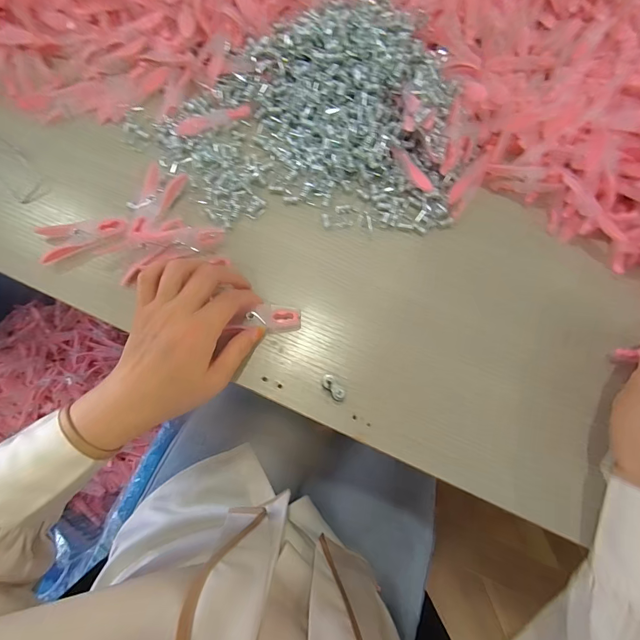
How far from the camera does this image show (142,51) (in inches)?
15.62

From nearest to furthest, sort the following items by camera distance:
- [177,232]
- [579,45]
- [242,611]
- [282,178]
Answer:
[242,611], [177,232], [282,178], [579,45]

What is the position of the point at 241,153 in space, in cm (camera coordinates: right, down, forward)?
(-8.1, -16.9, 37.6)

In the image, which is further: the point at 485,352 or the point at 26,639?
the point at 485,352

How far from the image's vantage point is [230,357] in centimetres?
29.2

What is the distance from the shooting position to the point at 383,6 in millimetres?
396

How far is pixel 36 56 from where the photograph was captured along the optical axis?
39.5cm

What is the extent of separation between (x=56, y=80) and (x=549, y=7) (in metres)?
0.557

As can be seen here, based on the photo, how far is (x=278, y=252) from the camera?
0.354m

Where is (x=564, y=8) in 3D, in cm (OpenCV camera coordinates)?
(28.4, -36.2, 43.7)

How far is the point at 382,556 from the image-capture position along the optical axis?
0.418 meters

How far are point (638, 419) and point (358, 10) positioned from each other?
0.458 meters

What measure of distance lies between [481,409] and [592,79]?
360mm

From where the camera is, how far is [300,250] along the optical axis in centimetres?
35.6

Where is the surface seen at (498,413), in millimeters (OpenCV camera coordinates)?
(160, 84, 324)

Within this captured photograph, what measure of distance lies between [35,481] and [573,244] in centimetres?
50.4

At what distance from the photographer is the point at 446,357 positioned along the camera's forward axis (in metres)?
0.339

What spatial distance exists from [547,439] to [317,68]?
1.361 ft

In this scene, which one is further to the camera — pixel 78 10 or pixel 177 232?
pixel 78 10

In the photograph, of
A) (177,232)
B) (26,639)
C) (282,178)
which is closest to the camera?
(26,639)

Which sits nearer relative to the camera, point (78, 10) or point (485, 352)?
point (485, 352)

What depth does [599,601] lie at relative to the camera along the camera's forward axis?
24.7 centimetres

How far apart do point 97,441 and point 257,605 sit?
0.510 ft
